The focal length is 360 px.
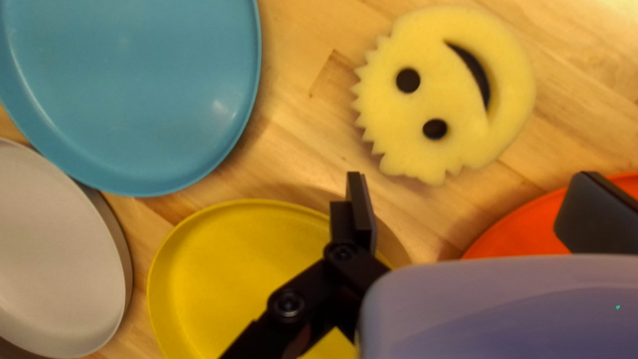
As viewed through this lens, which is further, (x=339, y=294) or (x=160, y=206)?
(x=160, y=206)

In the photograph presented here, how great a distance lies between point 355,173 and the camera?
0.14m

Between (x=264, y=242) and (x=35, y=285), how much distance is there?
29.1cm

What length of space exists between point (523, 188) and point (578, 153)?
0.04 meters

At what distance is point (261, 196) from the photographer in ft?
0.96

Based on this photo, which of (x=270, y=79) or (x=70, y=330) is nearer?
(x=270, y=79)

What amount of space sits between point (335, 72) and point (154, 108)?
154 mm

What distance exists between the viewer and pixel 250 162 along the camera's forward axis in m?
0.29

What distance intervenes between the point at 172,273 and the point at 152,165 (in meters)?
0.10

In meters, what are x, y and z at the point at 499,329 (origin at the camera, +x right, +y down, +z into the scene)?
(0.033, 0.026, 0.064)

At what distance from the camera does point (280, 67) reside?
0.26 metres

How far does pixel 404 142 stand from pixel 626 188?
5.59 inches

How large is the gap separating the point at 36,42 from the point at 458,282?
1.235 feet

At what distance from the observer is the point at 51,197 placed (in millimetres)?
349

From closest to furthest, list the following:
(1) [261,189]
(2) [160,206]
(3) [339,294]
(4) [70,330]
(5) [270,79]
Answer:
1. (3) [339,294]
2. (5) [270,79]
3. (1) [261,189]
4. (2) [160,206]
5. (4) [70,330]

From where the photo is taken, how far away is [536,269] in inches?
2.98

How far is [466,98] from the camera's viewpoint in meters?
0.20

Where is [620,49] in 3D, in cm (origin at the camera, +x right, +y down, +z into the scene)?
(17.5, -7.9, 20.5)

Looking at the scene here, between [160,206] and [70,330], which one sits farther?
[70,330]

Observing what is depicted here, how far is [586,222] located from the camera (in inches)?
5.26

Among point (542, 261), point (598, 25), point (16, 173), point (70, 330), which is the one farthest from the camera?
point (70, 330)

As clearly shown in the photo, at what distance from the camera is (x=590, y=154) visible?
8.85 inches

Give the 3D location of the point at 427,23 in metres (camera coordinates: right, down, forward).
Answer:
(0.060, -0.088, 0.193)
